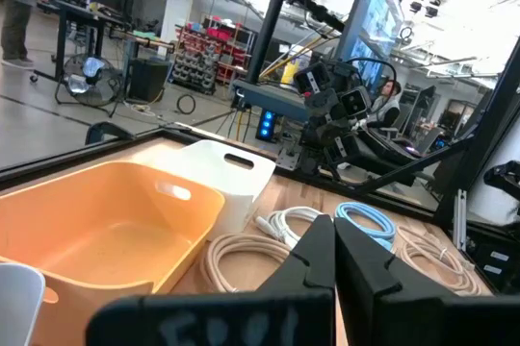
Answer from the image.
(1) Is the TCP nearer the white bin at x=19, y=278 or the orange bin at x=107, y=226?
Solution: The white bin is nearer.
